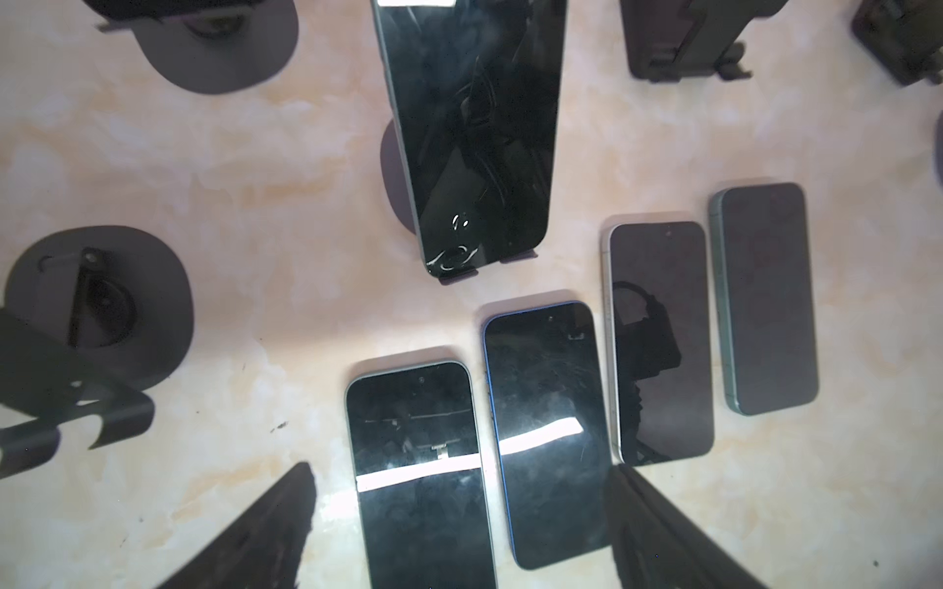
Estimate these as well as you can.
Q1. From the camera, how far is the phone?
A1. Close to 13.5 cm.

Q2. Using the camera on my hand, how far up or down is the phone from where I point?
A2. Jog 8.3 cm up.

Q3. How much lateral travel brings the tool tip in line with the phone?
A3. Looks like 0.6 cm to the right.

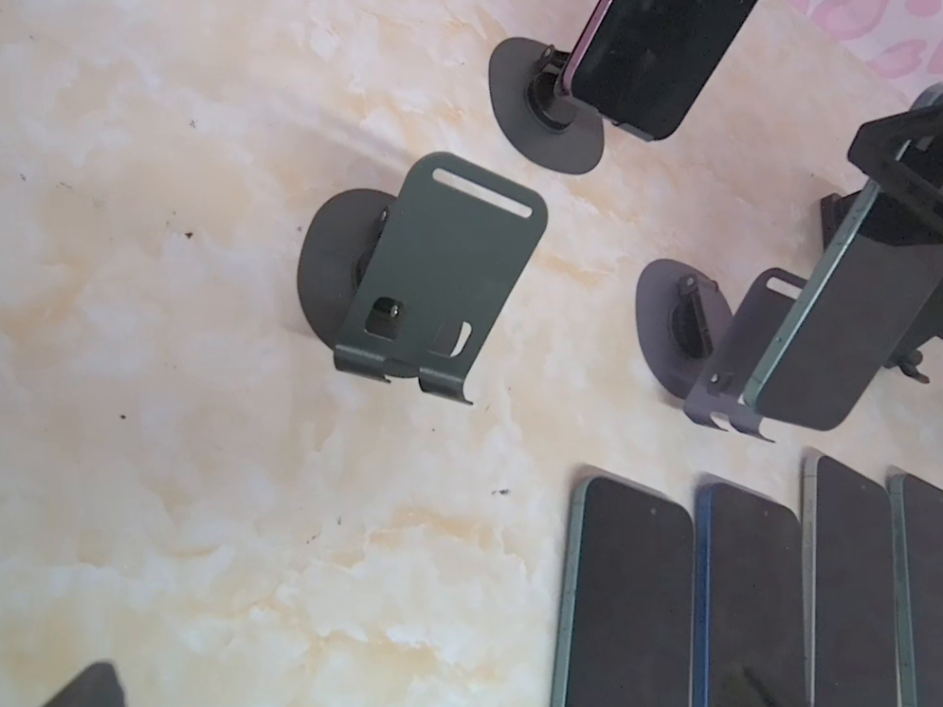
Q4. From the camera, how far is the grey phone stand at [730, 360]?
A4. Close to 32.4 cm.

Q5. How much lateral travel brings the tool tip in line with the dark phone at [842, 320]?
A5. Looks like 19.8 cm to the right.

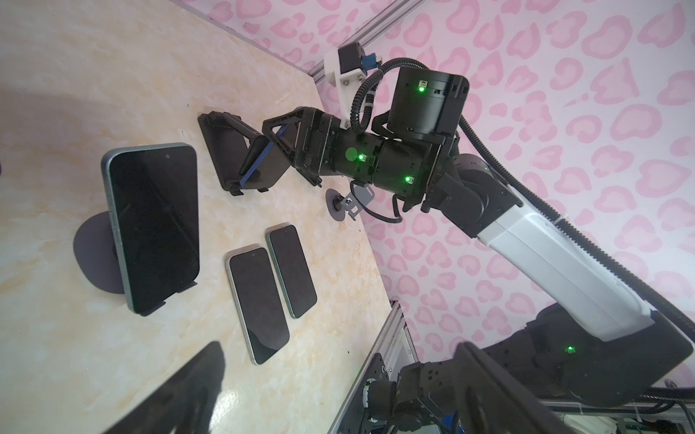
Q6. From the camera, how far is the blue-edged dark phone at [261, 156]?
A6. Close to 33.8 cm.

Q7. How much lateral travel brings the tool tip in line with the blue-edged dark phone at [261, 156]?
A7. Looks like 10.2 cm to the left.

